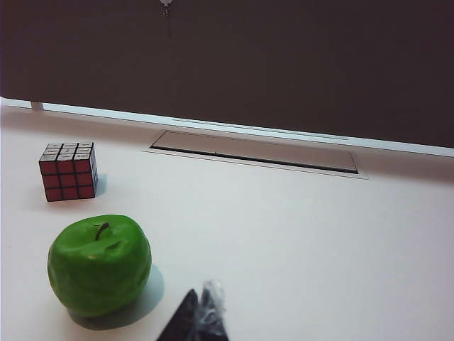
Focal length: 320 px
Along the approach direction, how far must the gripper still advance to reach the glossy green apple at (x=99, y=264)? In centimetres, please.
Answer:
~10.3 cm
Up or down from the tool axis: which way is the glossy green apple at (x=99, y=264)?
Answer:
Down
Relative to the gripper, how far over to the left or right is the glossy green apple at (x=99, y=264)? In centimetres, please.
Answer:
Left 9.0 cm
